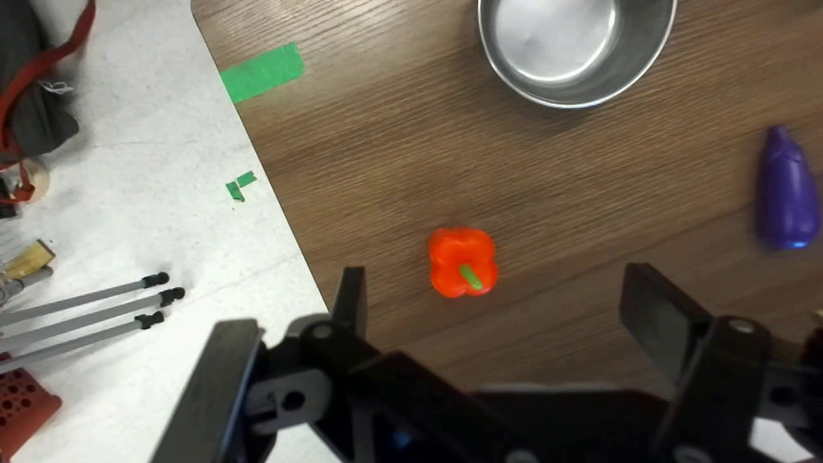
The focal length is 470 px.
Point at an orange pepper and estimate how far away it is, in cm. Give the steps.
Location: (461, 246)
Opposite edges: (461, 227), (465, 293)
Apparent size = √((465 − 461)² + (293 − 227)²) = 66 px
Real size ≈ 4.7 cm
Depth = focal length × real size / apparent size = 470 × 4.7 / 66 = 33.5 cm
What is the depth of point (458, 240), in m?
0.33
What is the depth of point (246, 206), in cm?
106.0
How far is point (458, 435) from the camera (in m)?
0.07
